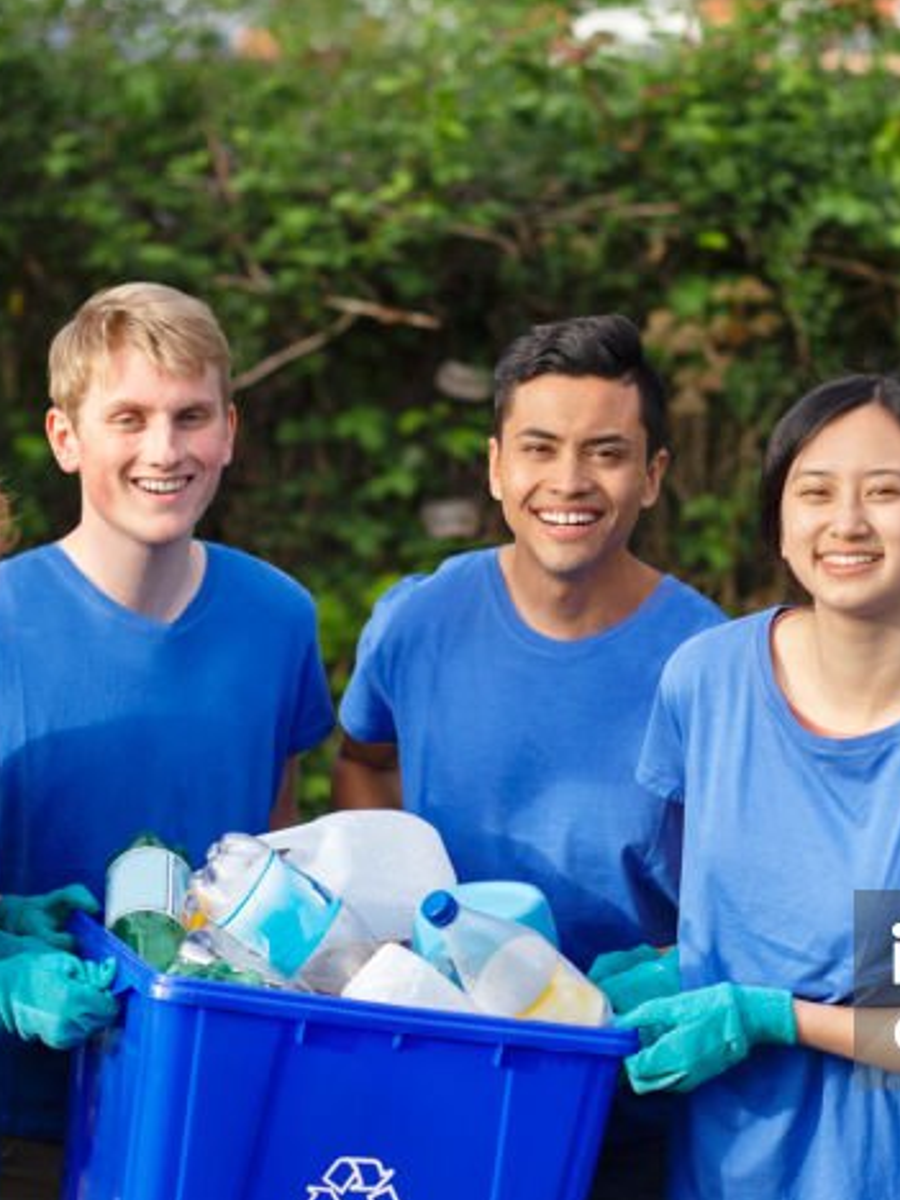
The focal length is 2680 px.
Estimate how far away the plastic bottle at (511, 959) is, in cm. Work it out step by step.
Edge pixels: (420, 905), (606, 1021)
Real size ≈ 24.2 cm
Size in the image = √((606 − 420)² + (1021 − 905)²) = 219 px
Depth = focal length × real size / size in the image = 2680 × 24.2 / 219 = 296.1 cm
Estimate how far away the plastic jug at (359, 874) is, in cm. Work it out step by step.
Edge pixels: (290, 827), (407, 939)
Real size ≈ 18.7 cm
Size in the image = √((407 − 290)² + (939 − 827)²) = 162 px
Depth = focal length × real size / size in the image = 2680 × 18.7 / 162 = 309.4 cm
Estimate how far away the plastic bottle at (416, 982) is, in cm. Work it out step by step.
Edge pixels: (341, 991), (475, 1007)
Real size ≈ 14.5 cm
Size in the image = √((475 − 341)² + (1007 − 991)²) = 135 px
Depth = focal length × real size / size in the image = 2680 × 14.5 / 135 = 287.9 cm
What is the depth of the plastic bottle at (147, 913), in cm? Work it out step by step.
Edge pixels: (155, 840), (145, 963)
Real size ≈ 13.9 cm
Size in the image = √((155 − 145)² + (963 − 840)²) = 123 px
Depth = focal length × real size / size in the image = 2680 × 13.9 / 123 = 302.9 cm
